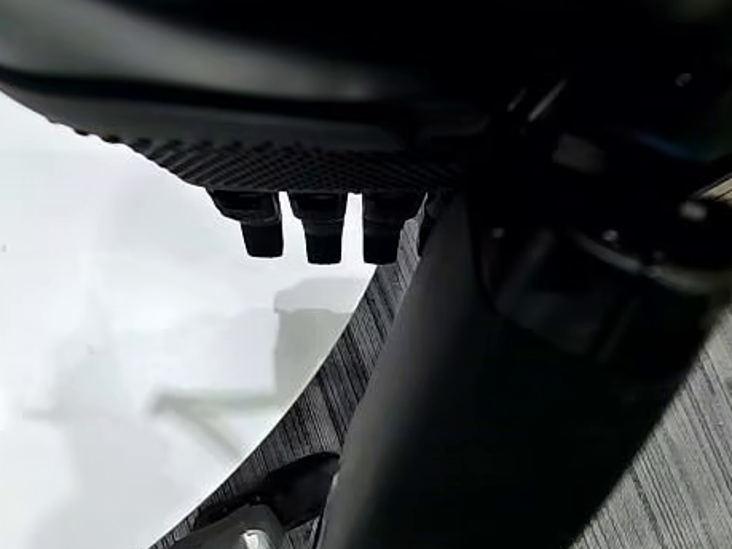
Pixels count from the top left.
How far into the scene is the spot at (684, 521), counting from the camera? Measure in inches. around 28 inches
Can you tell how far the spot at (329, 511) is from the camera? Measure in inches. around 3 inches
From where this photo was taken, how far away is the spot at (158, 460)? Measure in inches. around 10 inches
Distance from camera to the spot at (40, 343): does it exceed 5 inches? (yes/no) yes
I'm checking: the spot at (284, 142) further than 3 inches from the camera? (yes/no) no
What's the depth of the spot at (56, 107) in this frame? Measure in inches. around 2 inches
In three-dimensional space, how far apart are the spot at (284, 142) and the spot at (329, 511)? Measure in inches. around 2 inches
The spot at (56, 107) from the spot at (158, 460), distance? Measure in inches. around 9 inches
